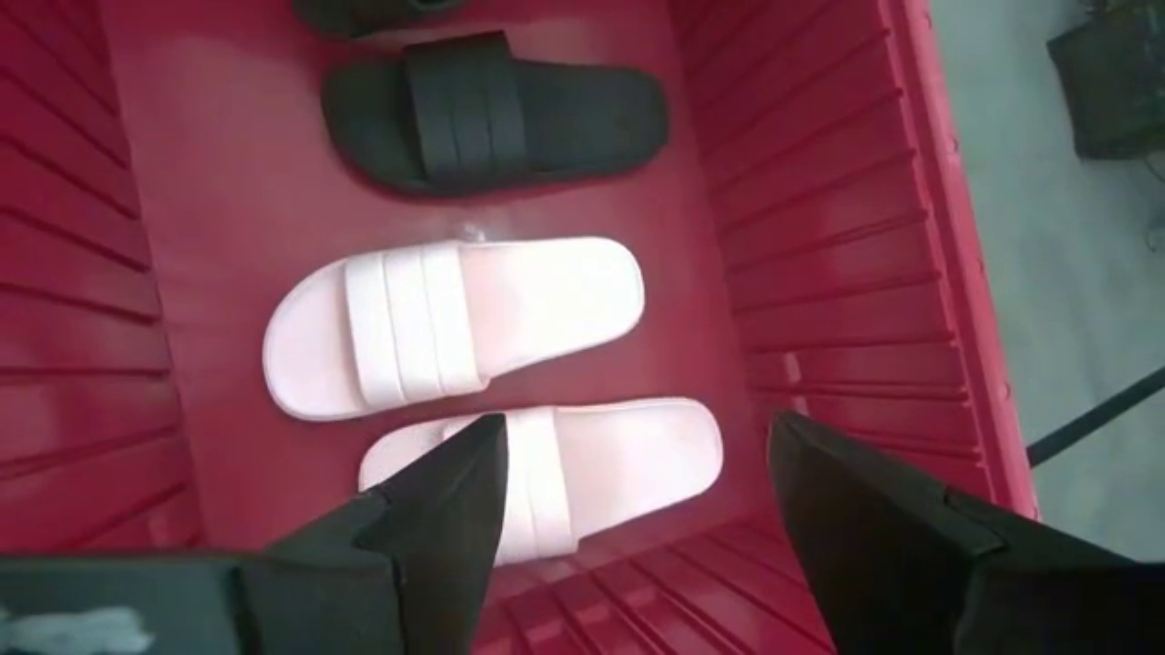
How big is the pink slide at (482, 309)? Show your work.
Real size ~ 25.0 cm
Edges: (265, 355), (639, 277)
Apparent size = sqrt((639 - 265)**2 + (355 - 277)**2) = 382 px
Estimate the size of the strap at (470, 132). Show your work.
Real size ~ 9.8 cm
Edges: (454, 38), (480, 185)
Apparent size = sqrt((480 - 454)**2 + (185 - 38)**2) = 149 px
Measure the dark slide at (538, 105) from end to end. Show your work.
Real size ~ 24.5 cm
Edges: (330, 134), (662, 88)
Apparent size = sqrt((662 - 330)**2 + (134 - 88)**2) = 335 px
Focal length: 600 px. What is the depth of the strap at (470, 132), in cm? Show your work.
Distance = focal length * real size / apparent size = 600 * 9.8 / 149 = 39.5 cm
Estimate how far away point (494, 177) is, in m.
0.40
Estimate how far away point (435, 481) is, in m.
0.07
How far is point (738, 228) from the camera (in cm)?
45.9
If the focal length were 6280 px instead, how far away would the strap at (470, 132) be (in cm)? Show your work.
Distance = focal length * real size / apparent size = 6280 * 9.8 / 149 = 413.0 cm
